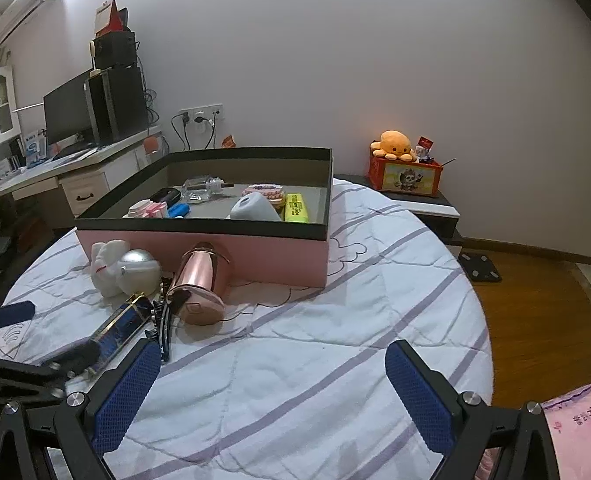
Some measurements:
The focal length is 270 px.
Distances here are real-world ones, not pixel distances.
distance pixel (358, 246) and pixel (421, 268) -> I get 67mm.
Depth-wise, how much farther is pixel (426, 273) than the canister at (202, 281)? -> I'd say 53mm.
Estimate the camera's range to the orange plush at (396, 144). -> I'd estimate 1044mm.
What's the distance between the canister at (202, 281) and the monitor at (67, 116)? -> Around 1673mm.
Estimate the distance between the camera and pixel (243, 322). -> Pixel (243, 322) sits about 187mm away.
